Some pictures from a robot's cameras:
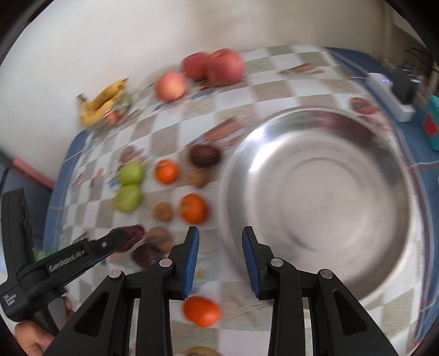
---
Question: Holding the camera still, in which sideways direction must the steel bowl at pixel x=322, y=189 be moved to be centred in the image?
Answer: Left.

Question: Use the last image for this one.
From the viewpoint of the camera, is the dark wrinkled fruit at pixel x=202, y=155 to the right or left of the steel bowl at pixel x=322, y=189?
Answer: Left.

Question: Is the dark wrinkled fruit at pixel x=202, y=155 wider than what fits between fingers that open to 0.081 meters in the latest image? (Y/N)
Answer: N.

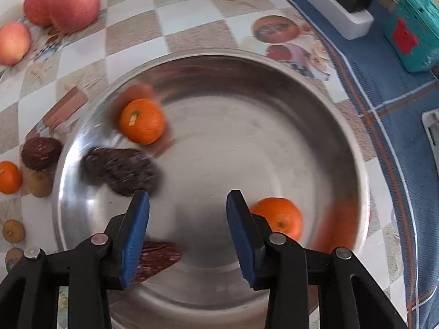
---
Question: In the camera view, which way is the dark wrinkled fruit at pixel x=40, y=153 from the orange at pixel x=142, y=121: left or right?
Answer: Left.

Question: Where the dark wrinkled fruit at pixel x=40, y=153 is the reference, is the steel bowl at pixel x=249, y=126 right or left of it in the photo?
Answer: Right.

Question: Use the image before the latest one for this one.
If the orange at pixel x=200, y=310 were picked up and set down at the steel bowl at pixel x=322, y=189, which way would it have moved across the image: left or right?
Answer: Right.

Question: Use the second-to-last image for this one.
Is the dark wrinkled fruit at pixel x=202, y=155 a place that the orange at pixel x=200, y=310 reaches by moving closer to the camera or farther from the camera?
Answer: Farther.

